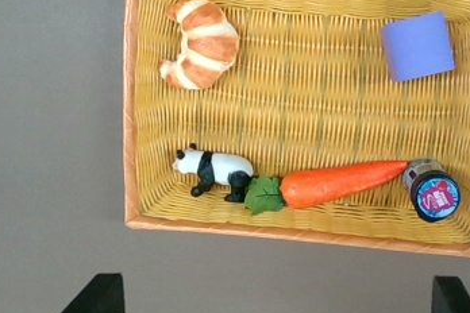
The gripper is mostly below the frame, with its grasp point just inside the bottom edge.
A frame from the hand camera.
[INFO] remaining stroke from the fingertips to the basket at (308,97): 17.3 inches
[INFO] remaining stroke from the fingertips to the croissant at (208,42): 15.7 inches
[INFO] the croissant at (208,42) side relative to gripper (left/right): Left
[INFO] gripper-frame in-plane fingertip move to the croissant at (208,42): Left by 3.9 inches, up by 3.9 inches
